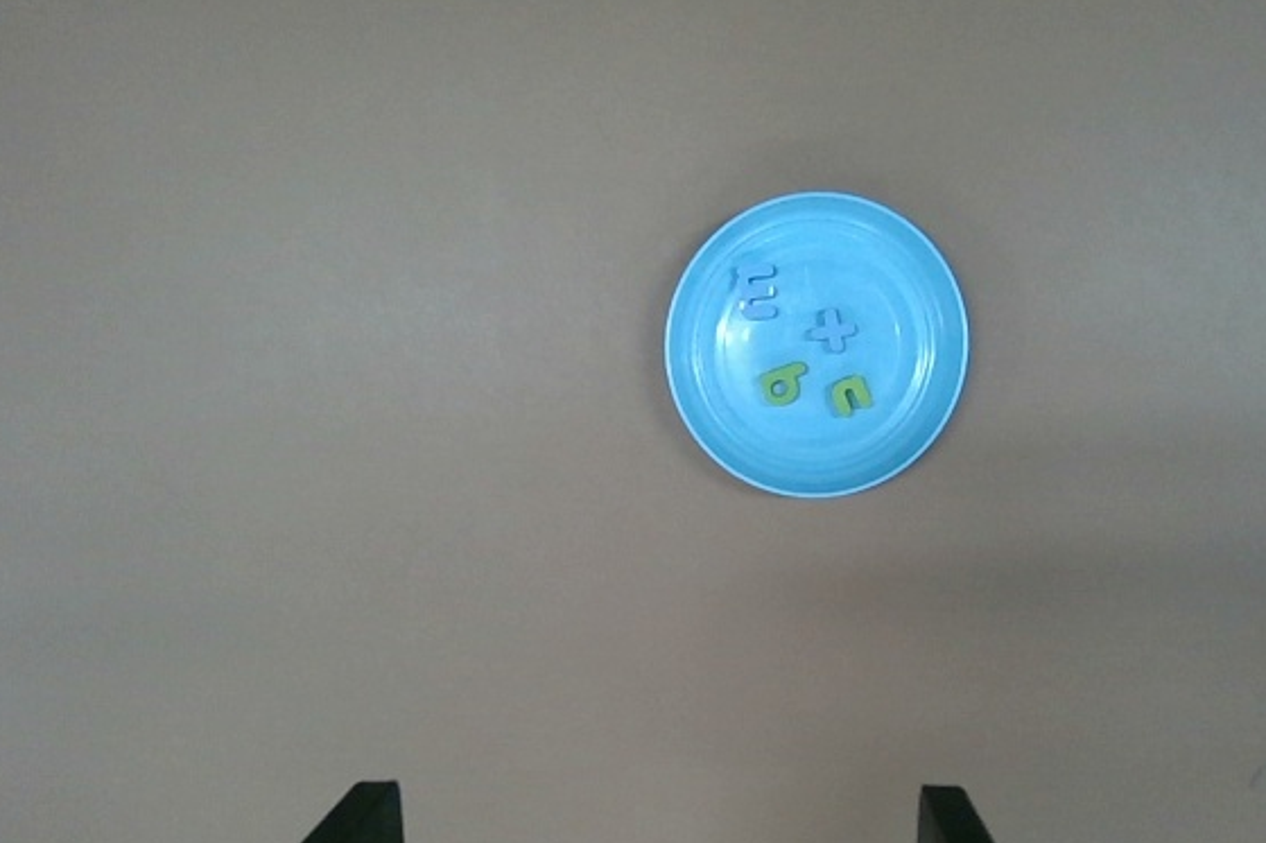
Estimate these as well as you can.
- Verify: width of the blue plate at pixel x=814, y=319 > 10cm? Reply YES or NO.
- YES
- Let me know the depth of the blue plate at pixel x=814, y=319. Give it in cm.
- Depth: 59.5cm.
